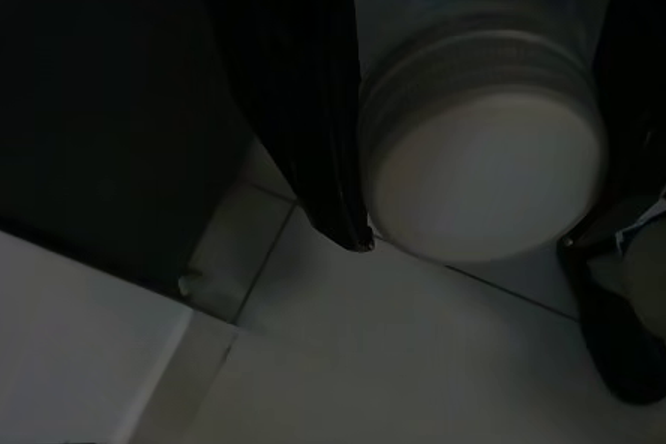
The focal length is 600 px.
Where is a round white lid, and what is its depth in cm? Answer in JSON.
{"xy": [483, 180], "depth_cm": 7.8}
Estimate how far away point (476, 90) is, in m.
0.069
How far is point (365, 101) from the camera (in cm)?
7.8
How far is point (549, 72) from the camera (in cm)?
7.1
